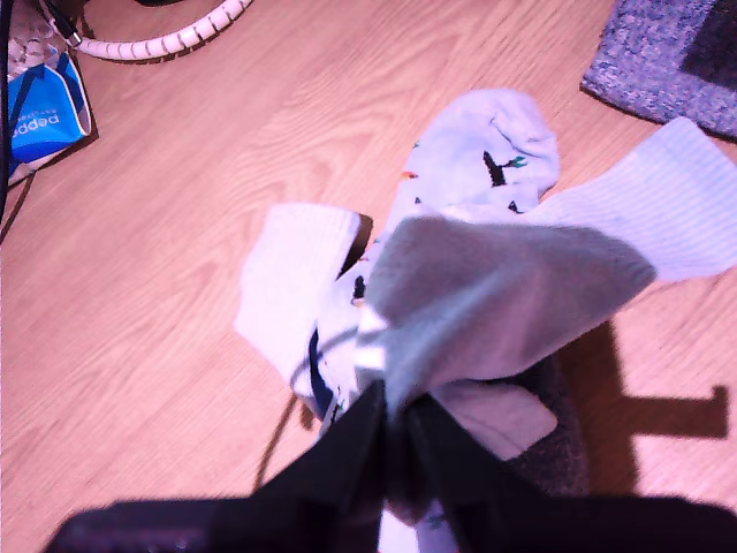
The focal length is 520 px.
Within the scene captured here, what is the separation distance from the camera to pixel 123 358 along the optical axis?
1.023 feet

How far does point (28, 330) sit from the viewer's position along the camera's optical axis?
34.1cm

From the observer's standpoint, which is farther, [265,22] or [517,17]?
[265,22]

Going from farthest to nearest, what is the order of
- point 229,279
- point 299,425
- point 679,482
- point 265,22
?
point 265,22, point 229,279, point 299,425, point 679,482

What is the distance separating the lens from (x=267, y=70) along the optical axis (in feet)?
1.093

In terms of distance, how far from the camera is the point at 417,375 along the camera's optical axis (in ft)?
0.350

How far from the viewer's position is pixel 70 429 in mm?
311

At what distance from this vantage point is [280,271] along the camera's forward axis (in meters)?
0.267

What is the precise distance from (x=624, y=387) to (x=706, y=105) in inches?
5.31

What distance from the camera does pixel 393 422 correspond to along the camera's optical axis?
0.350 feet

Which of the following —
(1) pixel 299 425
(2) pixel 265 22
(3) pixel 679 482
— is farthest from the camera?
(2) pixel 265 22

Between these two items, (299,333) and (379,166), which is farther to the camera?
(379,166)

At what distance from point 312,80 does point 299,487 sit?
0.286 m

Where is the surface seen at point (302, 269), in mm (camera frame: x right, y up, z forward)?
(-37, 7, 257)

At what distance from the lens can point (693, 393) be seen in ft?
0.713

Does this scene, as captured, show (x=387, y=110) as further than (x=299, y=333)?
Yes

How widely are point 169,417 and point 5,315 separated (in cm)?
15.5

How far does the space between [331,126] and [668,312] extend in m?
0.203

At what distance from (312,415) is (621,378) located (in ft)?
0.482

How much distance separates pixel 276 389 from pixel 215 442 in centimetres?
4.4

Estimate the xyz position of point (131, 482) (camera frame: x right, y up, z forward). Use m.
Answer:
(-0.135, -0.110, 0.289)

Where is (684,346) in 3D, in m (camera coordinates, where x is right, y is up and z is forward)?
(0.131, -0.027, 0.223)

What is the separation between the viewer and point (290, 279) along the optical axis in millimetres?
262
